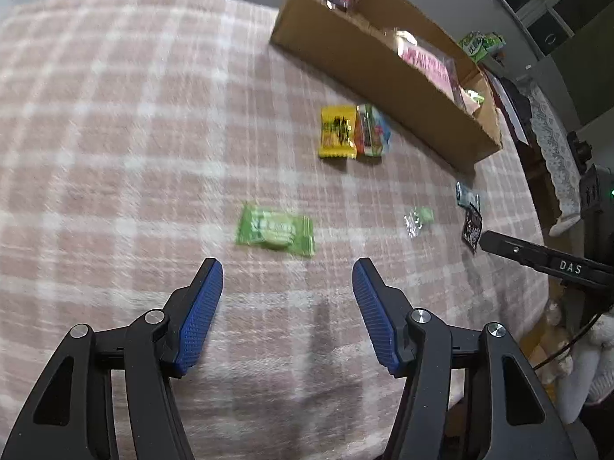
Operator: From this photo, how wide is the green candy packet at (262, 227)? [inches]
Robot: 0.9 inches
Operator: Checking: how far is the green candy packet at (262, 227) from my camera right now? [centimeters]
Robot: 15.9 centimeters
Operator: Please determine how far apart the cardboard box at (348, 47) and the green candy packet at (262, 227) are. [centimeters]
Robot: 15.7 centimeters
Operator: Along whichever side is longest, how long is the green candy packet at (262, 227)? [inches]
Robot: 1.8 inches
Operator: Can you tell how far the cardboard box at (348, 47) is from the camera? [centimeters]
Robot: 19.6 centimeters
